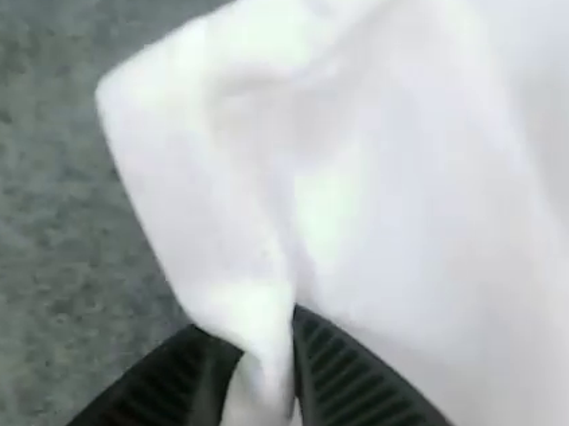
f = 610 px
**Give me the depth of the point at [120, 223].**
0.112 metres

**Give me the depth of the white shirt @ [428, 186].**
0.124 metres

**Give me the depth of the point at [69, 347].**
0.122 metres

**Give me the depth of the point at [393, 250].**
0.127 metres

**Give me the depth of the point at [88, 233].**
0.112 metres

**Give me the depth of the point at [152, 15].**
0.095 metres

